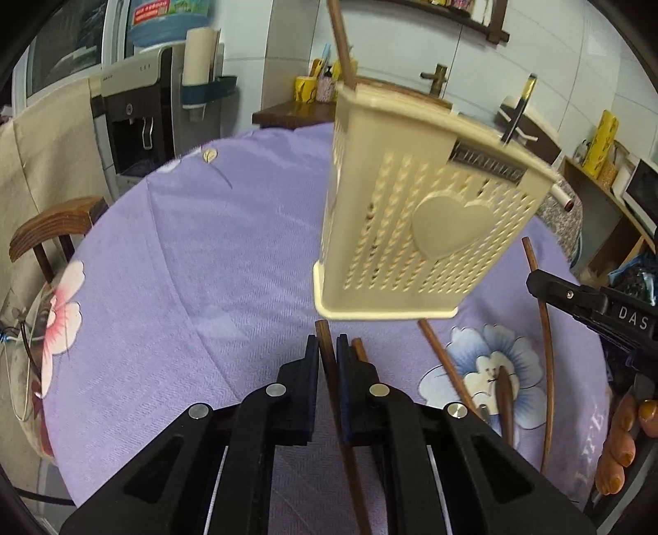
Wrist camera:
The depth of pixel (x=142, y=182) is 290 mm.
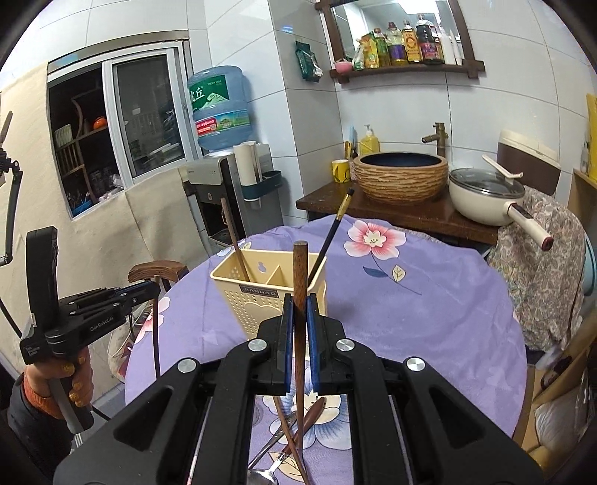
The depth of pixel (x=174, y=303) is 483 mm.
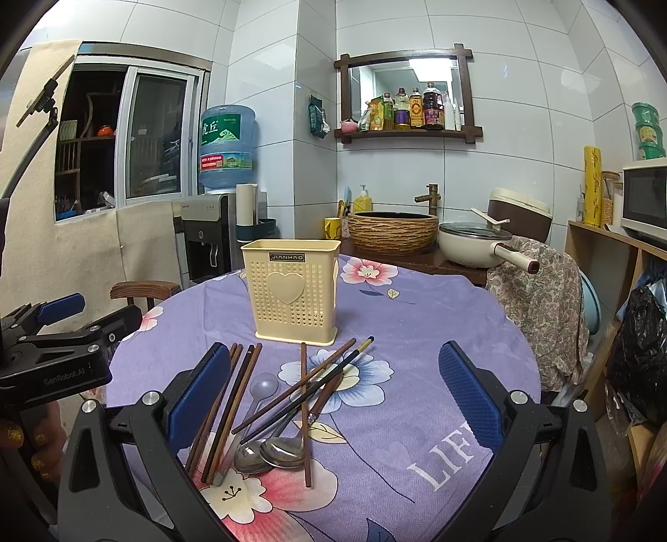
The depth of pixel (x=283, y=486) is 160 mm.
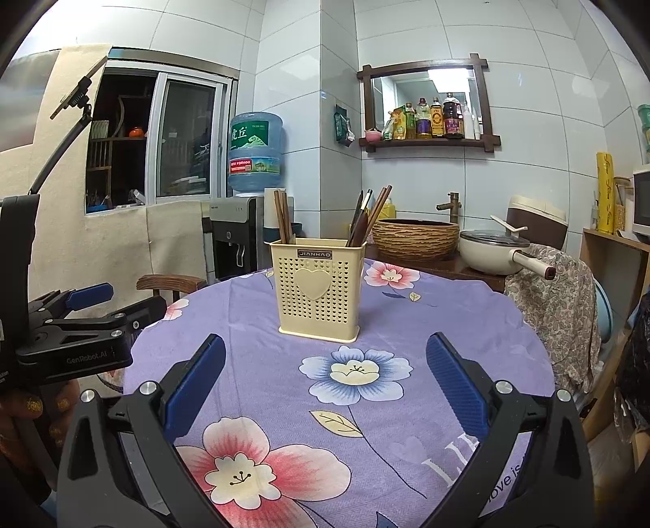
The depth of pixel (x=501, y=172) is 951 mm.
